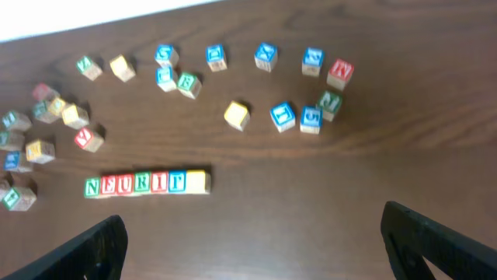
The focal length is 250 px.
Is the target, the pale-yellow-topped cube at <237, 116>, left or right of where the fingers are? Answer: Left, I think.
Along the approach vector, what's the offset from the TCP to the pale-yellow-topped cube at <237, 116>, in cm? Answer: 31.4 cm ahead.
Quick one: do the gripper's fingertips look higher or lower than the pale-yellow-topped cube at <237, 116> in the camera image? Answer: In the camera image, the gripper's fingertips appear lower than the pale-yellow-topped cube at <237, 116>.
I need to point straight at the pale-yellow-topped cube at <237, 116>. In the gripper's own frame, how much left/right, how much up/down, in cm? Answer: It's 1.6 cm to the left and 6.5 cm down in the gripper's frame.
